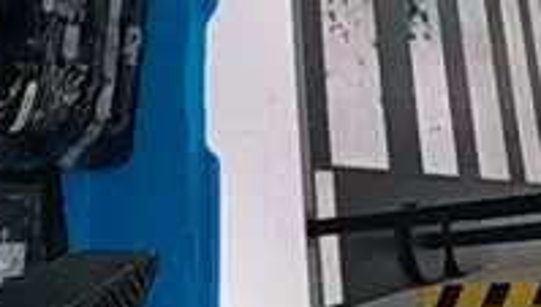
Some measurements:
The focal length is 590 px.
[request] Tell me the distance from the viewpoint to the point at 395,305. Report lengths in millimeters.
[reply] The point at 395,305 sits about 2115 mm away.
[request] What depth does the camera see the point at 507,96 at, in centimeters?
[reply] 362.1 cm.
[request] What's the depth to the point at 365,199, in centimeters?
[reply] 208.2 cm.
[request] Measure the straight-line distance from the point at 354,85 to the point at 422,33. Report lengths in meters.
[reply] Around 0.776 m.
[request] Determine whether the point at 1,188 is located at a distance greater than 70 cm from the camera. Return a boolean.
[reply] False
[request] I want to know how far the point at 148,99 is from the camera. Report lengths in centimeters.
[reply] Approximately 33.7 cm.
